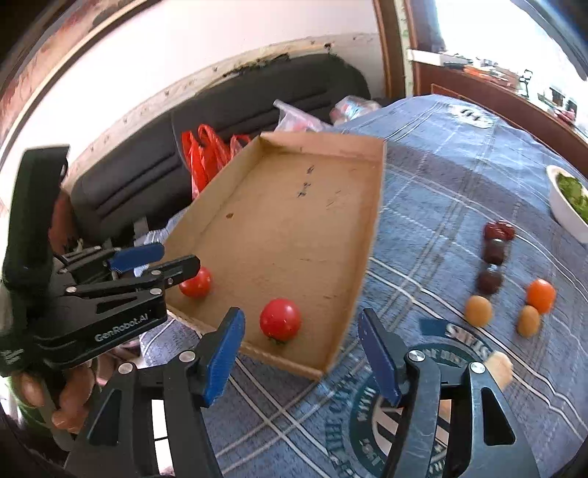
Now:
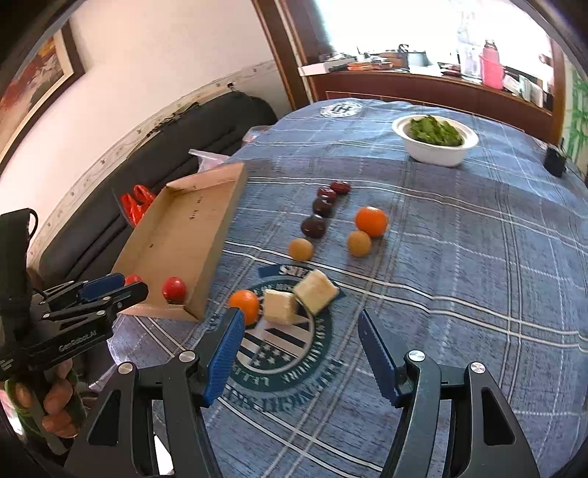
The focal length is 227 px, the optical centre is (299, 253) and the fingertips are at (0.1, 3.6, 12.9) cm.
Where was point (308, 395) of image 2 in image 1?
out of view
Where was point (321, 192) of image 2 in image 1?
[492, 232]
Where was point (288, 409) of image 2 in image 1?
out of view
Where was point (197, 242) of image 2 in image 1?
[316, 237]
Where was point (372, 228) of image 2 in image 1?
[543, 307]
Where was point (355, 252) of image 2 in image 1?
[524, 331]
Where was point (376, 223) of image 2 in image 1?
[547, 303]
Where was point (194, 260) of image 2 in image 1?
[311, 266]
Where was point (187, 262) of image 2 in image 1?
[298, 265]
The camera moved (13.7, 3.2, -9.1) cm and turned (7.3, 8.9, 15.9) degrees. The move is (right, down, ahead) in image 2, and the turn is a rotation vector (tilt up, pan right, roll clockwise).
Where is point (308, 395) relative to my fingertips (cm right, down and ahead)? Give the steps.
In image 1: out of view, so can't triangulate
Estimated depth ~ 16.0 cm
Right of the camera ~ 0.7 cm
Down from the camera ~ 11.7 cm
Offset = (right, down, depth) - fingertips = (0.7, 11.7, 16.0) - (0.1, 3.6, 12.9) = (0.6, 8.1, 3.1) cm
If I closed now, would that point be between the fingertips? no
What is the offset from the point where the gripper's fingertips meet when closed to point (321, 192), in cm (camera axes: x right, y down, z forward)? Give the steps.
In image 1: (492, 232)
Lens distortion: too large to triangulate
Estimated depth ~ 30.3 cm
Right of the camera ~ 2.9 cm
Down from the camera ~ -8.3 cm
Offset = (right, down, depth) - fingertips = (2.9, -8.3, 30.3) - (0.1, 3.6, 12.9) = (2.8, -11.9, 17.4) cm
If I closed now, would that point be between the fingertips? no
